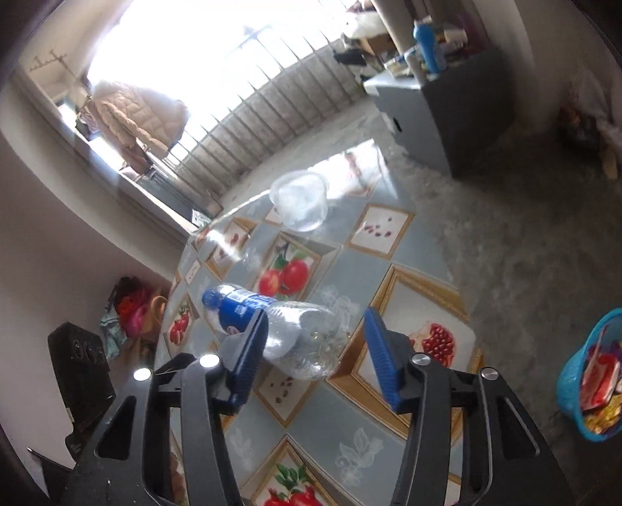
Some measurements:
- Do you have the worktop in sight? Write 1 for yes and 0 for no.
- 1
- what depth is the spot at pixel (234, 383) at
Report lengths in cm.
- 7.0 cm.
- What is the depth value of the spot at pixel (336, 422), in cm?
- 15.6 cm.
